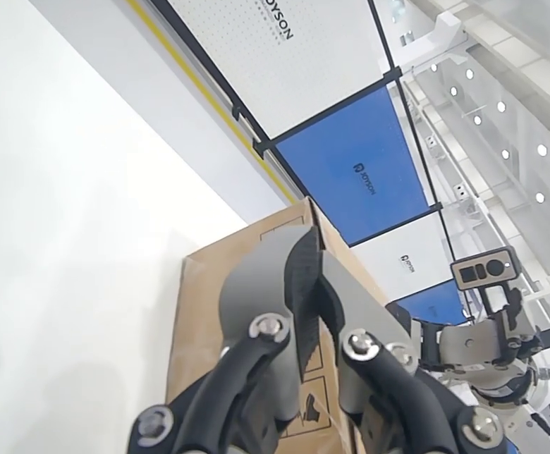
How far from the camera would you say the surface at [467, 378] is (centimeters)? About 28.7 cm.
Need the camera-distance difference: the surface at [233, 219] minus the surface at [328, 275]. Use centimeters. About 42.2 cm.
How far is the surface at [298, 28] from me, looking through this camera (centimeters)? About 208.3 cm.
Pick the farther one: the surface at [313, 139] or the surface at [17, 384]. The surface at [313, 139].
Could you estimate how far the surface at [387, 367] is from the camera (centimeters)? About 7.5 cm.
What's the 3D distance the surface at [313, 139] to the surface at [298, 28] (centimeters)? About 74.9 cm.
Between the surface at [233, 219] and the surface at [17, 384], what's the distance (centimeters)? About 35.5 cm.
